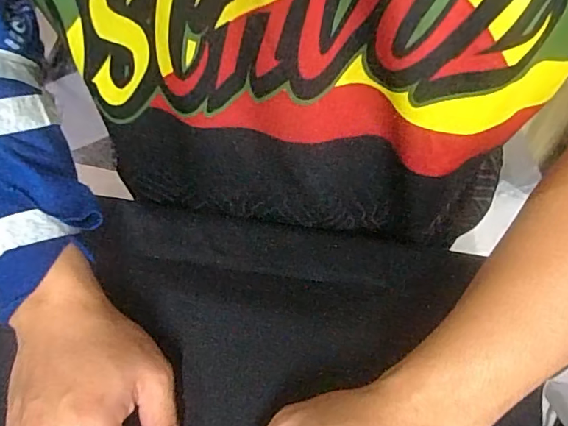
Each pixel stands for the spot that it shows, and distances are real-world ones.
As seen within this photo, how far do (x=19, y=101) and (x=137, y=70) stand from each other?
79 mm

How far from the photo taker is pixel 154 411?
26.6 cm

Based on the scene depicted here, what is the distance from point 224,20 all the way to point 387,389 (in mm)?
197

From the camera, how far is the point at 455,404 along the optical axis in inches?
9.64

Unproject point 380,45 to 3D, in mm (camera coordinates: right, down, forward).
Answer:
(40, -68, 219)

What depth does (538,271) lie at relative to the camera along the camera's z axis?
249mm

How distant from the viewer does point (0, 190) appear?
0.270 m

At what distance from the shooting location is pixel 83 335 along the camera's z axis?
10.35 inches

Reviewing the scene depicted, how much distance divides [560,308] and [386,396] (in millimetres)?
96

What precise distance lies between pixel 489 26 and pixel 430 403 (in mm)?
174

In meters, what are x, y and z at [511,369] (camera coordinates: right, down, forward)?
(0.115, 0.081, 0.245)

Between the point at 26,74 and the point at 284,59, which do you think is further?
the point at 26,74

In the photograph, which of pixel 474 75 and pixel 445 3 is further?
pixel 474 75

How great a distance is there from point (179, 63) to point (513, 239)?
7.78 inches

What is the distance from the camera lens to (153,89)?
10.60 inches

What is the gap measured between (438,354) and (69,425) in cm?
19.5

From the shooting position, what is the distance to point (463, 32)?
7.82 inches

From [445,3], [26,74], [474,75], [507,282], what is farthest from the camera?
[26,74]

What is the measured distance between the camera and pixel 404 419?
24.4cm

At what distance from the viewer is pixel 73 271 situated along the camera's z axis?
0.279 meters

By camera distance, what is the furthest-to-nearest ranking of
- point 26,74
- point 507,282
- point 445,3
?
point 26,74, point 507,282, point 445,3

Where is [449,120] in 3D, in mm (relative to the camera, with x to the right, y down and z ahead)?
(76, -41, 237)
